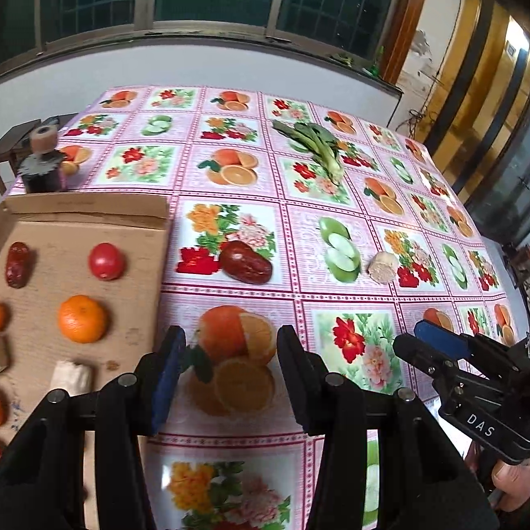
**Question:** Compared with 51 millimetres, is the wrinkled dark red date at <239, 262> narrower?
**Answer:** yes

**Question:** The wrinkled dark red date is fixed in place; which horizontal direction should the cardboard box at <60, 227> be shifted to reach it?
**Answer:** right

